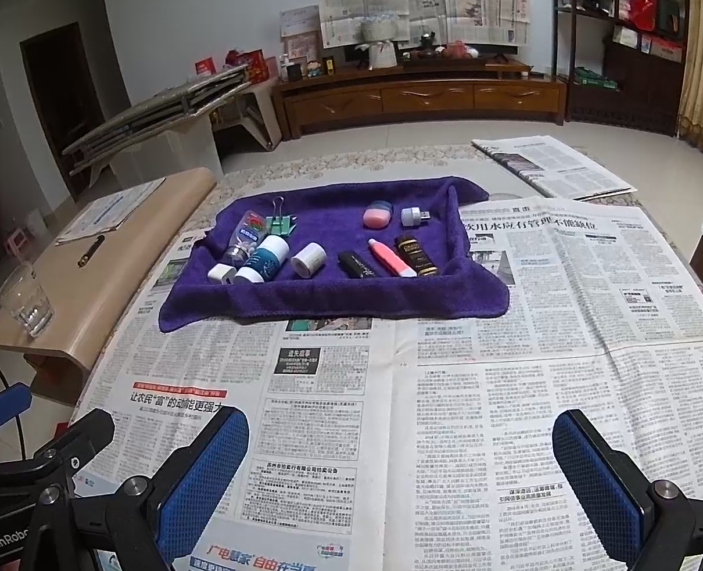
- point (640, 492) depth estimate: 50 millimeters.
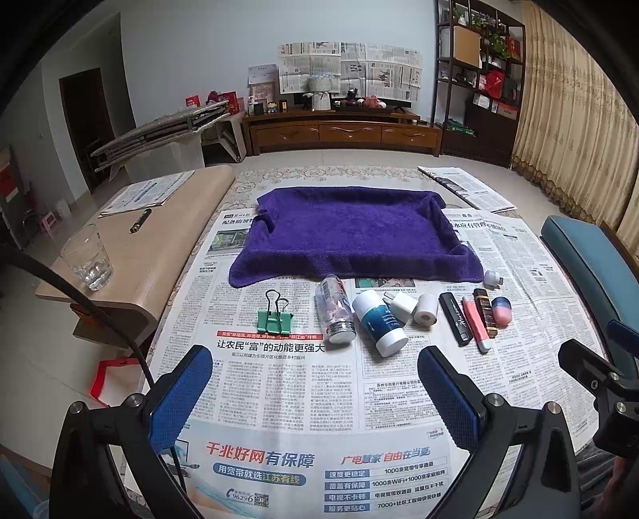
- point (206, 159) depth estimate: 2002 millimeters.
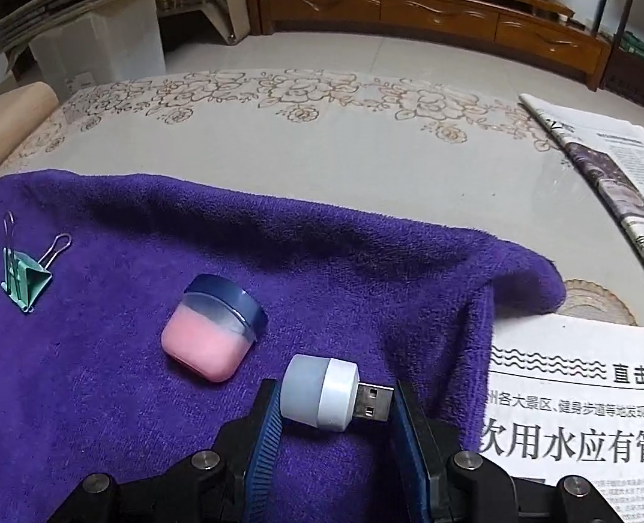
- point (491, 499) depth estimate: 55 millimeters.
